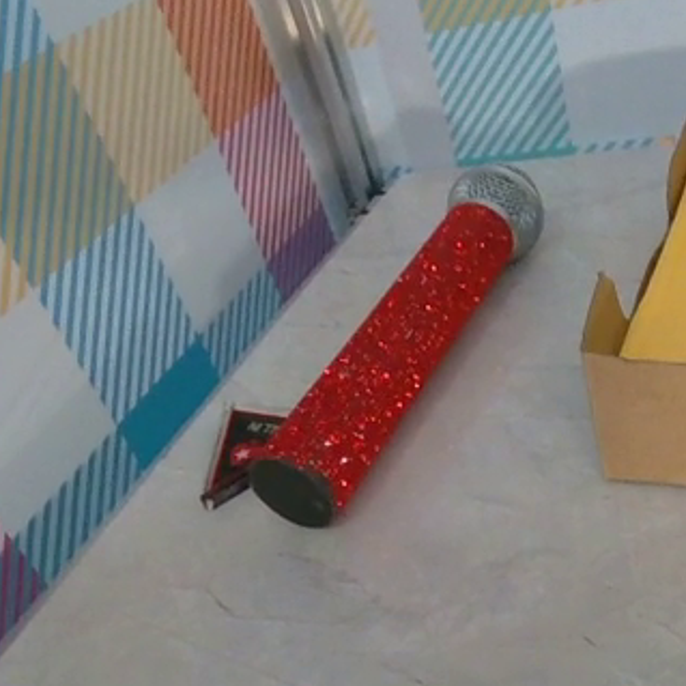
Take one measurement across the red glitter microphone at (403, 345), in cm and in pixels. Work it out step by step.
Real size ≈ 3.5 cm
Edge pixels: (367, 319), (433, 367)
Size in pixels = √((433 - 367)² + (367 - 319)²) = 82 px
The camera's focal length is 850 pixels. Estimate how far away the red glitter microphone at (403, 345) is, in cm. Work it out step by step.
Distance from the camera = focal length · real size / size in pixels = 850 · 3.5 / 82 = 36.3 cm
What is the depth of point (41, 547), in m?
0.43
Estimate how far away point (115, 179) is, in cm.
45.9
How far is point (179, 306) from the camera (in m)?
0.51
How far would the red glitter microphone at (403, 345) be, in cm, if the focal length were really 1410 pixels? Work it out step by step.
Distance from the camera = focal length · real size / size in pixels = 1410 · 3.5 / 82 = 60.2 cm
